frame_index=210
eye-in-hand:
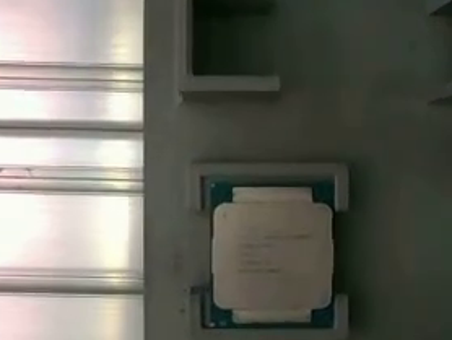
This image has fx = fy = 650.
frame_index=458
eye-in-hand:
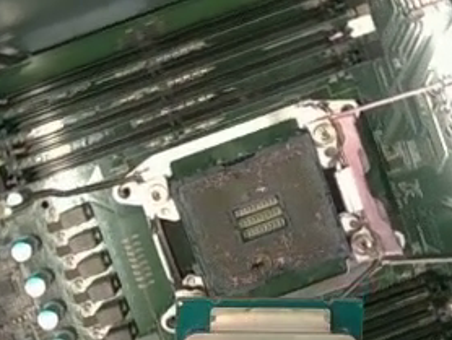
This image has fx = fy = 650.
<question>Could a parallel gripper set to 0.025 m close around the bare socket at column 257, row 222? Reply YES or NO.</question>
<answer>NO</answer>
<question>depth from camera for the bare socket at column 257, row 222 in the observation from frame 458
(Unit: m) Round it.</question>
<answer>~0.26 m</answer>
